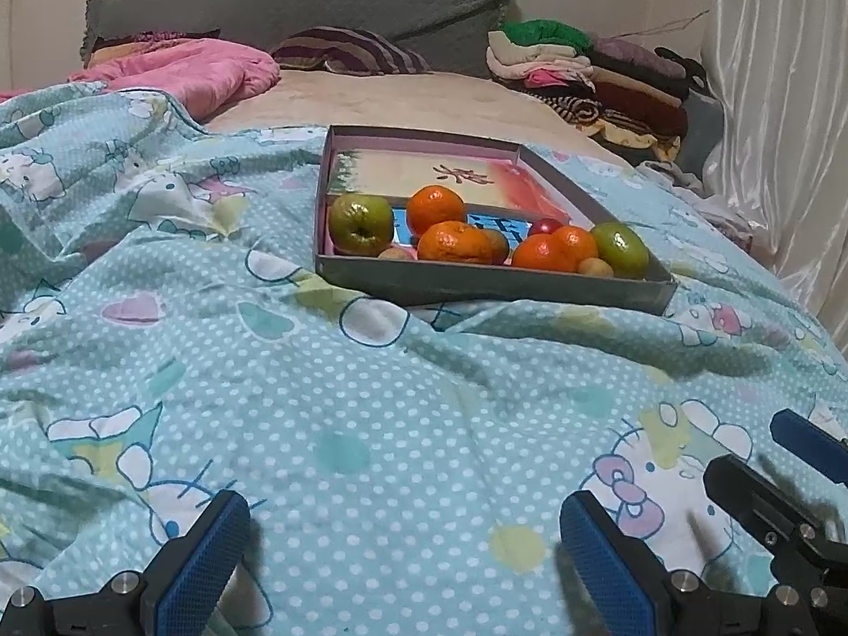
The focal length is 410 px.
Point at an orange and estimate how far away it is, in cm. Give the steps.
Location: (447, 241)
Edge pixels: (419, 239), (491, 244)
Span in pixels = sqrt((491 - 419)**2 + (244 - 239)**2) = 72 px
Real span ~ 4.0 cm
Depth = focal length * real span / span in pixels = 410 * 4.0 / 72 = 22.8 cm
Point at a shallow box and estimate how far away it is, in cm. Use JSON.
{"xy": [507, 187], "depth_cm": 34.8}
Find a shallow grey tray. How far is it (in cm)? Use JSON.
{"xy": [410, 284], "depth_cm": 19.9}
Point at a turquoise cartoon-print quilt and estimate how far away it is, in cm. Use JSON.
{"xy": [111, 335], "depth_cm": 16.6}
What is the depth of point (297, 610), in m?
0.10
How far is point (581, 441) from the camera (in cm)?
16.6
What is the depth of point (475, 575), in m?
0.12
